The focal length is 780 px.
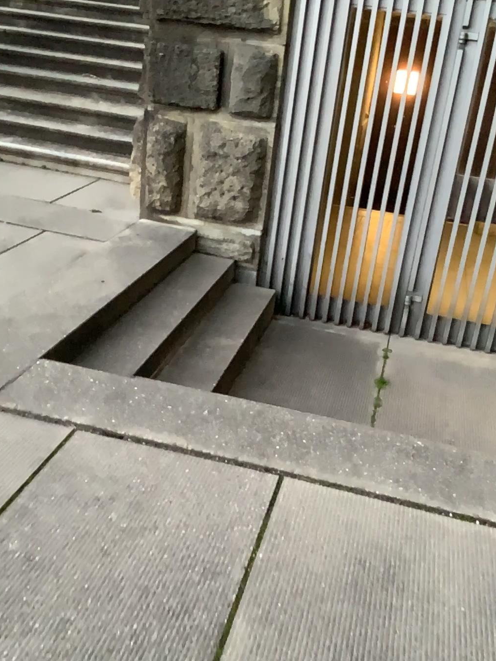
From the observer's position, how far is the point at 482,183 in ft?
15.5

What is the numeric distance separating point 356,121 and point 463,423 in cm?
193

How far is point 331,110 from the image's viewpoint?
479 cm

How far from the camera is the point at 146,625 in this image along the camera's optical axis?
192 centimetres

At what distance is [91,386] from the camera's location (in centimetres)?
298

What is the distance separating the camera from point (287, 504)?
2.48m

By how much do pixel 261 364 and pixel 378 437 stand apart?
1.74 m

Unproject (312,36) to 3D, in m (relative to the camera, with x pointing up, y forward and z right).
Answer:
(1.75, 4.67, 0.38)

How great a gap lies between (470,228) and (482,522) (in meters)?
2.74

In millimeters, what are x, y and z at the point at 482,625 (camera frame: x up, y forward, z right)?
(-777, 2066, 616)

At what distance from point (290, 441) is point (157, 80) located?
2.96m

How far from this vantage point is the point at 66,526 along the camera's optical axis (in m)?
2.24

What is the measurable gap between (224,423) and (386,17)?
288 centimetres

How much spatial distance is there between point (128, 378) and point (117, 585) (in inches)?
46.3

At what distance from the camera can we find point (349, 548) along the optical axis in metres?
2.30

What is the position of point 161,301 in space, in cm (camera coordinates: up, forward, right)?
(16, 430, -48)

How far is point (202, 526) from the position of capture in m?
2.33

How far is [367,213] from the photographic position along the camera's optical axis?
497 cm
